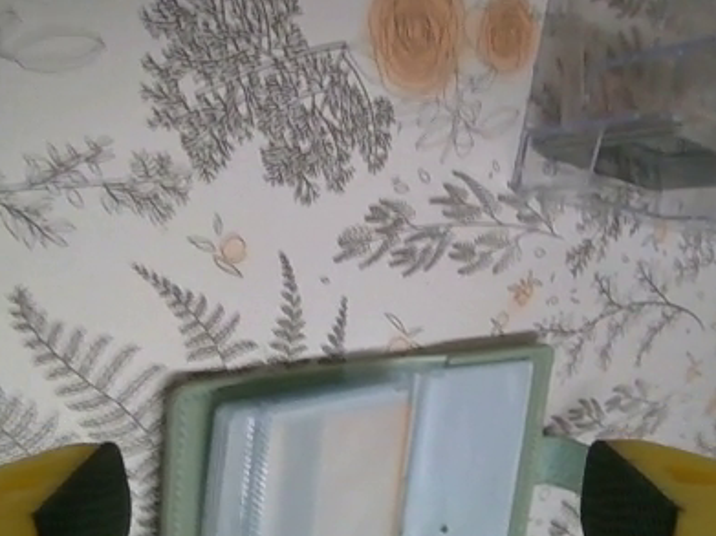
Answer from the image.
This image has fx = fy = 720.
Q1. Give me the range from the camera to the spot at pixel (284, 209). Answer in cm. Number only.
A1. 20.4

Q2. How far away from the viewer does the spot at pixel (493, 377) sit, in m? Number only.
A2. 0.264

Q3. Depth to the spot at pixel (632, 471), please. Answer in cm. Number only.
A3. 8.1

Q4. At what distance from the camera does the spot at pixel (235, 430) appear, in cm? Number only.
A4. 19.6

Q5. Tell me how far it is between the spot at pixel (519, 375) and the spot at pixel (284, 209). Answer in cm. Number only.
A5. 12.1

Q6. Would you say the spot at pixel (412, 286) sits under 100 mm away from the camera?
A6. Nope

